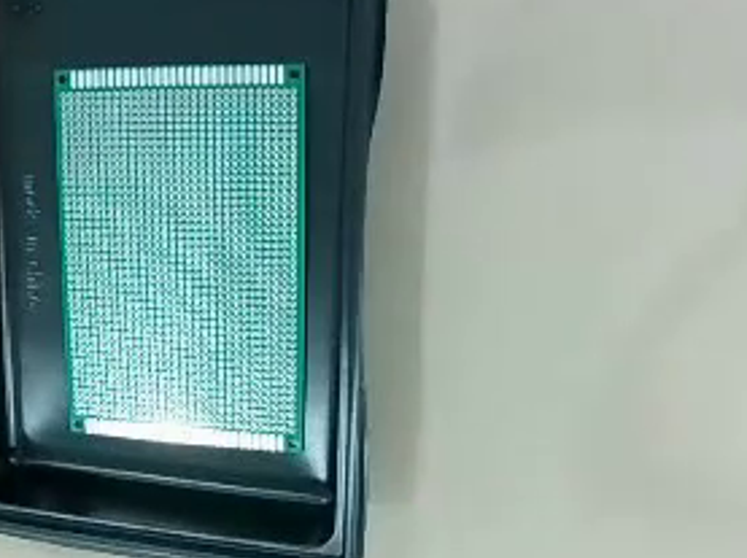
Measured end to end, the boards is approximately 0.119m.
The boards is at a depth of 0.295m.
